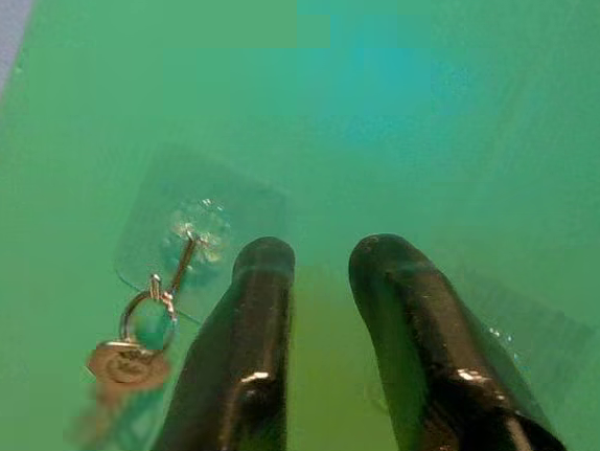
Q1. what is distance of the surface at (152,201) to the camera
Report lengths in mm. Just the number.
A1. 140

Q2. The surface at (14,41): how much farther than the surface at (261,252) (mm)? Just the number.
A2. 65

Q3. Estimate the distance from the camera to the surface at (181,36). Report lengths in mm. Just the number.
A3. 137

